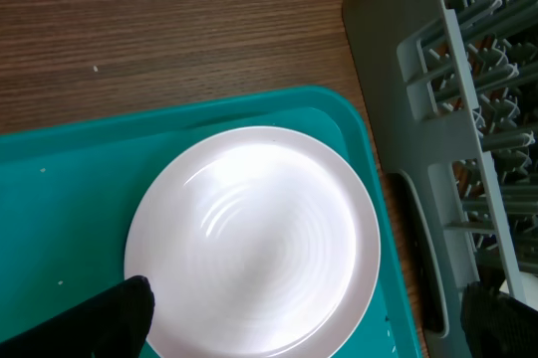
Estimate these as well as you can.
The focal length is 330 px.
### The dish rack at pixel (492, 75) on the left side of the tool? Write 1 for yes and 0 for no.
0

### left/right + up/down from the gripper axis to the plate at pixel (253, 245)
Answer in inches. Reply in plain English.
It's 1.6 in left and 3.2 in down in the gripper's frame.

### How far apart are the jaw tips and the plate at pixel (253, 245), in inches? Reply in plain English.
The plate at pixel (253, 245) is 6.2 in away.

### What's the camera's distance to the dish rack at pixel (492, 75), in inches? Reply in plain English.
About 9.6 in.

